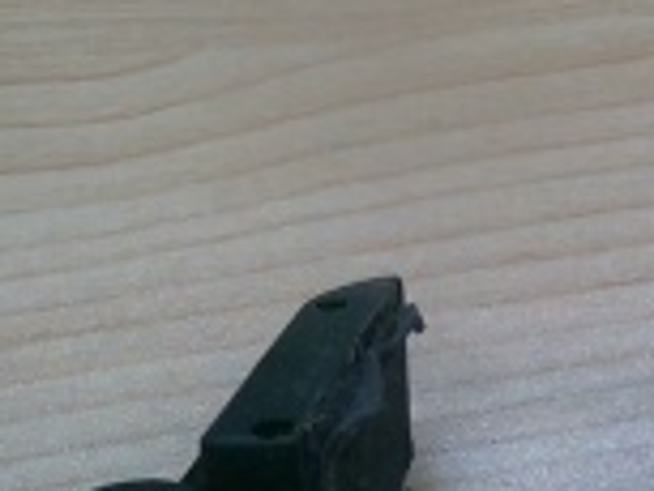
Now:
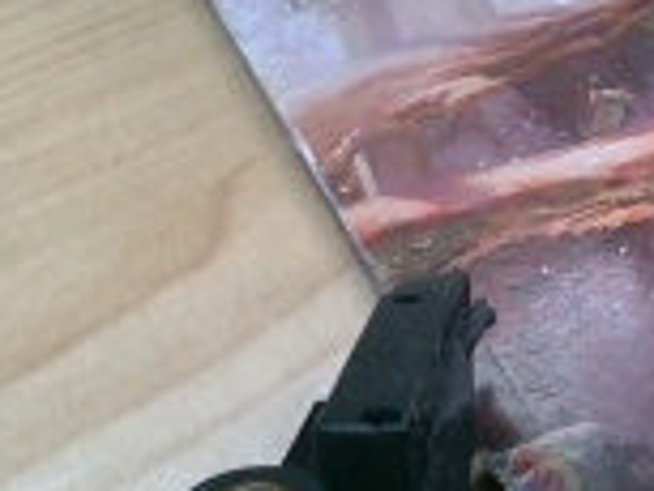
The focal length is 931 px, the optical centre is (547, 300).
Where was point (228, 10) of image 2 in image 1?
out of view
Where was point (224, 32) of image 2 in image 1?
out of view
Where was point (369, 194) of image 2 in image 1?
out of view
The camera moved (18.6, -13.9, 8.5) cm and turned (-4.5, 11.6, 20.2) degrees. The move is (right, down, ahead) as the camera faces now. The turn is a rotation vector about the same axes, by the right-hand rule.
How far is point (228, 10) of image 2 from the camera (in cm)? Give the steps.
In image 1: out of view, so can't triangulate
Estimated depth: about 15.3 cm
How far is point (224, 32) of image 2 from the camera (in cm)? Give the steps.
In image 1: out of view, so can't triangulate
Estimated depth: about 15.4 cm
